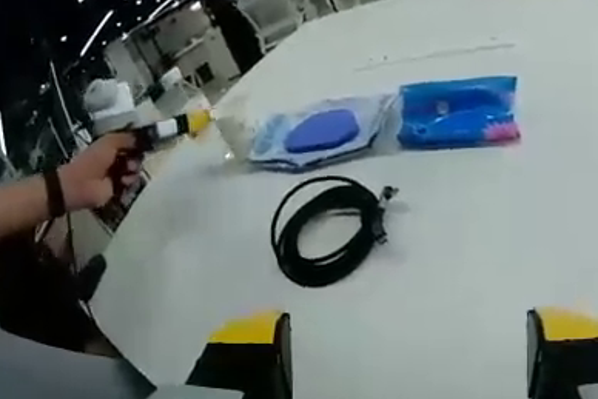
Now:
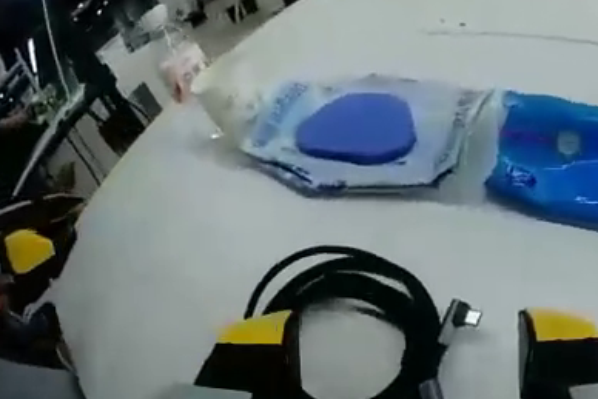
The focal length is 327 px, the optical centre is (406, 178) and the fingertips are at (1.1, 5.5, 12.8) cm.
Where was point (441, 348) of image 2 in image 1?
[381, 210]
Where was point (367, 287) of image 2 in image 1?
[337, 200]
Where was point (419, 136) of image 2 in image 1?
[360, 125]
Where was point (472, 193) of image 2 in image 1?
[392, 146]
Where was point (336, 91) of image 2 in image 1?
[305, 114]
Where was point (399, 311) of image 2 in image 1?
[356, 203]
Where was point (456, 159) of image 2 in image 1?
[378, 128]
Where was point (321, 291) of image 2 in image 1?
[311, 212]
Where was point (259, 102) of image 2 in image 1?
[257, 127]
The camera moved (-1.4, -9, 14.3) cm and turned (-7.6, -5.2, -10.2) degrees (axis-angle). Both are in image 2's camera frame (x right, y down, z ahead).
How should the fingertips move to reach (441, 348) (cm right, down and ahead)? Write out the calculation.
Same point in image 1: (381, 210)
Lens distortion: too large to triangulate
Estimated depth: about 13.4 cm
Right of the camera: about 1.6 cm
Down from the camera: about 7.8 cm
From the fingertips = (right, down, depth) - fingertips = (1.6, 7.8, 13.4) - (1.1, 5.5, 12.8) = (0.5, 2.3, 0.6) cm
Would closing now pinch that exact spot? no
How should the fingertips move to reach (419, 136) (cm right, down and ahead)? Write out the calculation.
Same point in image 1: (360, 125)
Lens distortion: small
With the camera's turn undone = (360, 125) rotated by (7.6, 5.2, 10.2) degrees = (403, 75)
Disparity in y = 75 - 136 = -61 px
Pixels from centre = 75 - 178 = -103 px
Depth = (focal length * move down - pixels from centre * move ahead) / disparity = (327 * (-9) - (-103) * 14.3) / (-61) = (-2943 - (-1472.9)) / (-61) = -1470.1 / (-61) = 24.1 cm
Right of the camera = (x - centre x) * depth / focal length = (419 - 406) * 24.1 / 327 = 1.0 cm
Down from the camera = (y - centre y) * depth / focal length = (136 - 178) * 24.1 / 327 = -3.1 cm
From the fingertips = (right, down, depth) - fingertips = (1.0, -3.1, 24.1) - (1.1, 5.5, 12.8) = (-0.1, -8.6, 11.3) cm
Would closing now pinch that exact spot? no
